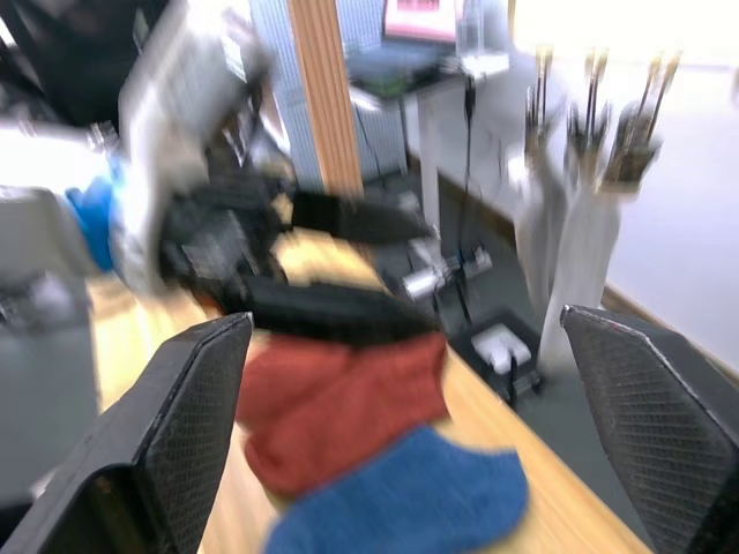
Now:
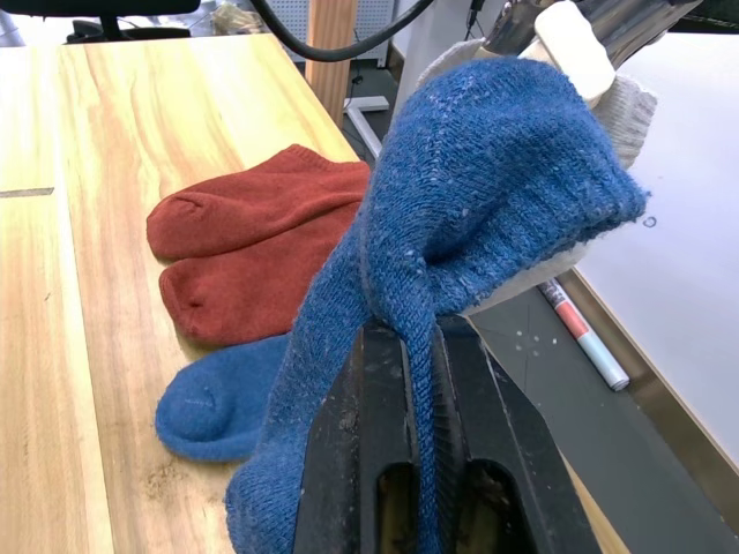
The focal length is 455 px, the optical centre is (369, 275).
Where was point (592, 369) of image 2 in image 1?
hidden
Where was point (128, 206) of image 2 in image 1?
hidden
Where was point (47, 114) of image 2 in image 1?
[140, 319]
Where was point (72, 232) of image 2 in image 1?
hidden
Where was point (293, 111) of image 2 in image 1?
[328, 260]
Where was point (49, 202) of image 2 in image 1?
hidden
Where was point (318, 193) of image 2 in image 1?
hidden
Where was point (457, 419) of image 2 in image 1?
on the gripper
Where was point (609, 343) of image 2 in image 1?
hidden
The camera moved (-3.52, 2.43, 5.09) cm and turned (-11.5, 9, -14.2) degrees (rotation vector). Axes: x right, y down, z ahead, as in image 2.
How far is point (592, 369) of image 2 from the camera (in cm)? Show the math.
In image 1: hidden, so can't triangulate
Estimated depth ~ 110.9 cm
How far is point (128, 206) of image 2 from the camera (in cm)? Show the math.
In image 1: hidden, so can't triangulate
Estimated depth ~ 34.8 cm
